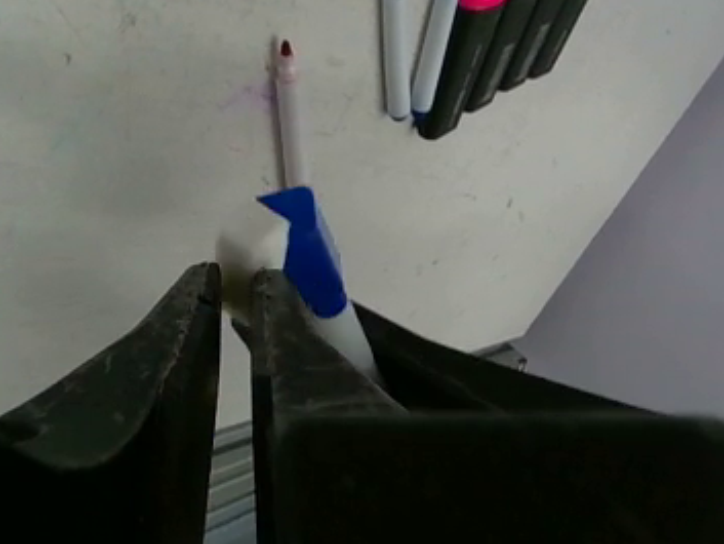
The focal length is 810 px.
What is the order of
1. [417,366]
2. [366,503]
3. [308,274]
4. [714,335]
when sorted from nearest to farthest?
[366,503], [308,274], [417,366], [714,335]

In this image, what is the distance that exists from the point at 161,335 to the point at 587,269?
0.789 meters

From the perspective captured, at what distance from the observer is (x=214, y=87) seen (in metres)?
0.255

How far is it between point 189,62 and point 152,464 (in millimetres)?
192

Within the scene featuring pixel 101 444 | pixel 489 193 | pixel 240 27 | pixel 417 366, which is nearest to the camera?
pixel 101 444

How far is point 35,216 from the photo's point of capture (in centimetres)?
23.3

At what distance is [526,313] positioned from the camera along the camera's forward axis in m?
0.788

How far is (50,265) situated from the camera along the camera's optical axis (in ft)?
0.829

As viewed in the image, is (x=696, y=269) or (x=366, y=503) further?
(x=696, y=269)

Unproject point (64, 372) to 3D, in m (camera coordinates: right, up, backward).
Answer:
(-0.112, -0.038, -0.296)

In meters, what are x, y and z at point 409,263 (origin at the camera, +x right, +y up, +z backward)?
(0.027, 0.006, -0.487)

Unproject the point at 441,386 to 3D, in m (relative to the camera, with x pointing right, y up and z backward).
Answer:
(0.019, -0.027, -0.202)

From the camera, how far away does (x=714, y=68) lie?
2.388 ft

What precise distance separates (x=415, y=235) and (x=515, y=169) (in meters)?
0.097

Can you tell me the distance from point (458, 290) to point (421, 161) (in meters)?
0.197

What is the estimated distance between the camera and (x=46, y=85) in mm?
204

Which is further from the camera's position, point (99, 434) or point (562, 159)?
point (562, 159)

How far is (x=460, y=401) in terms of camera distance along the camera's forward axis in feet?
0.659

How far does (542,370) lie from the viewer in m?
0.891

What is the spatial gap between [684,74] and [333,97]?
0.455 meters

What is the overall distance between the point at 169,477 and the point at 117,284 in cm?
22.0

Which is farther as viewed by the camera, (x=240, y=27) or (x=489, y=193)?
(x=489, y=193)

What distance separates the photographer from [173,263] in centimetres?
30.3
